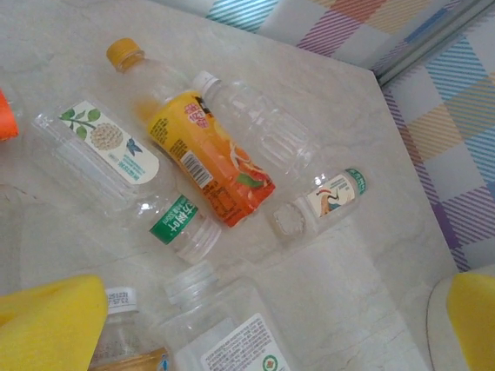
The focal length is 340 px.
In the frame, is the orange-labelled bottle at (209, 162) to the right or to the left of the short bottle at (322, 202)?
a: left
b: right
Answer: a: left
In the camera view, which way is the leaf-labelled bottle at (112, 162) from the orange-labelled bottle at (209, 162): left or right?
a: right
b: left
Answer: b: left
